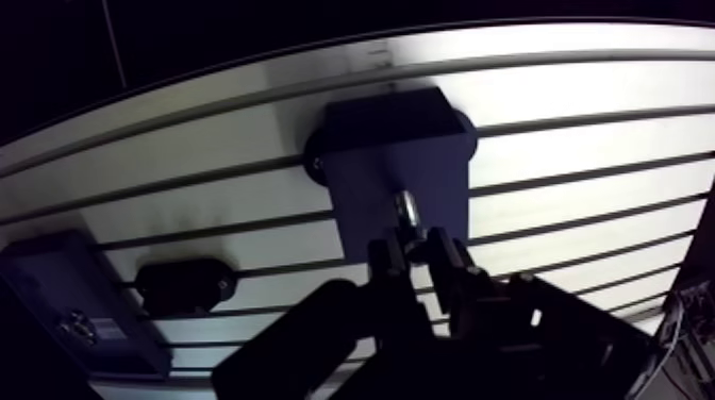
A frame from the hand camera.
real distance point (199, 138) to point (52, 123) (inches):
5
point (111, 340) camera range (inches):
16
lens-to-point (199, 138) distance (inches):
11
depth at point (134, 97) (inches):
10
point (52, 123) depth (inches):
10
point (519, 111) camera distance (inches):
10
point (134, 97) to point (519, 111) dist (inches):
11
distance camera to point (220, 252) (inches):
13
